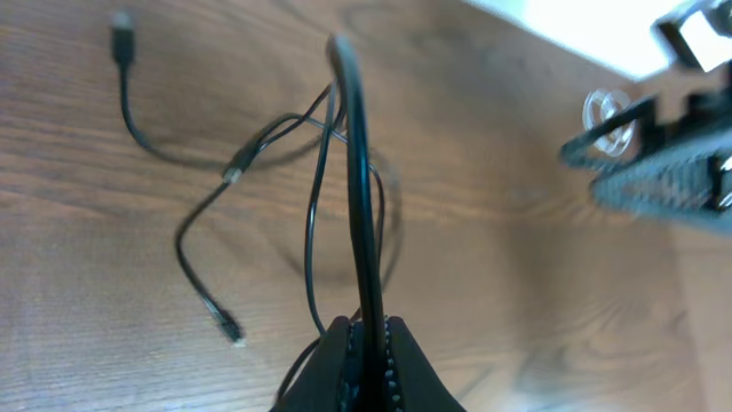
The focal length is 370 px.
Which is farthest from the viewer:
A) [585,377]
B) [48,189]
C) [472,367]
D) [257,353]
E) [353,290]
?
[585,377]

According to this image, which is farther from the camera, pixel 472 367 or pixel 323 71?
pixel 472 367

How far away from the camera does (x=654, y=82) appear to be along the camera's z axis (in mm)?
853

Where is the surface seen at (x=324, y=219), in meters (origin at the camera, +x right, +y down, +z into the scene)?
(-0.045, 0.012, 0.377)

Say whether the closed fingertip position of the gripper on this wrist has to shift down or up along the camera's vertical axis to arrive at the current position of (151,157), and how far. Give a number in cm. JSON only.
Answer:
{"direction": "up", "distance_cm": 7.4}

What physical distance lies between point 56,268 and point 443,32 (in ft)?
1.69

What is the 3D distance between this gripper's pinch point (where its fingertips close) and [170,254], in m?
0.26

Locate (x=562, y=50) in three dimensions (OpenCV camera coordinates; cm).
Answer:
(37.2, -30.0, 70.9)

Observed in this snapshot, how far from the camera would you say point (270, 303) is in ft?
1.09

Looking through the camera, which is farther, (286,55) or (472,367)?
(472,367)

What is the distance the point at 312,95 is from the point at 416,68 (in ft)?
0.55

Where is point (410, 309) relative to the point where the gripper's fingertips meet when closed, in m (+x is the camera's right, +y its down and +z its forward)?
(0.047, 0.080, 0.317)

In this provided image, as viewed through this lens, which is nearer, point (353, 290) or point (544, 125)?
point (353, 290)

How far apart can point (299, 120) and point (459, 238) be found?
24.3cm

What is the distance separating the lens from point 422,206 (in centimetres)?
44.9

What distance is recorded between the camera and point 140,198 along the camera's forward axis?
0.29m

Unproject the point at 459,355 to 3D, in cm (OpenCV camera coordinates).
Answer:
(10.7, 17.5, 43.7)

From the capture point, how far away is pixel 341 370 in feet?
0.23

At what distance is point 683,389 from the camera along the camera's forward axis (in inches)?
28.05

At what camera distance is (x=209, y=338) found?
303 millimetres

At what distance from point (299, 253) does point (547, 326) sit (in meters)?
0.39

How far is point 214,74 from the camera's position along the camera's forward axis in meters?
0.34

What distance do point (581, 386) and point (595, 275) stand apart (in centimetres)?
18.2

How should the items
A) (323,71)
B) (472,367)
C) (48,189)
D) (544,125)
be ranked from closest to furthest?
(48,189), (323,71), (472,367), (544,125)

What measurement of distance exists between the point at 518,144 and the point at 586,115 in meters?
0.24

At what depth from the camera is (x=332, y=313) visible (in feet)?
1.19

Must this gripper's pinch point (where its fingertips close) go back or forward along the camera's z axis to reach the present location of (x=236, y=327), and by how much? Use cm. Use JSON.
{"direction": "forward", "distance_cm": 22.0}
